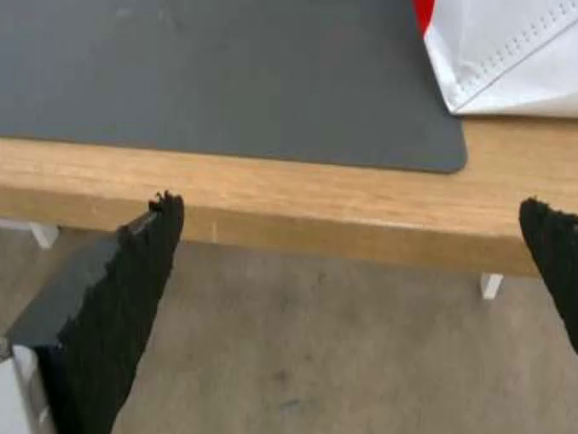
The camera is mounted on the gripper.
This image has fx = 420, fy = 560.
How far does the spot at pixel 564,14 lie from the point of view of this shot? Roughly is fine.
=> 21cm.
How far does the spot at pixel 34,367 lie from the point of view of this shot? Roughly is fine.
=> 8cm.
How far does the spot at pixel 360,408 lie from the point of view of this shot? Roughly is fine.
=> 103cm.
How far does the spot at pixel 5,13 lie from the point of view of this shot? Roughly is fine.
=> 36cm.
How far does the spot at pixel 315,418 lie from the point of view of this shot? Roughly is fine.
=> 103cm.
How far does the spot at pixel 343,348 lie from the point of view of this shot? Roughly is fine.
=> 111cm.
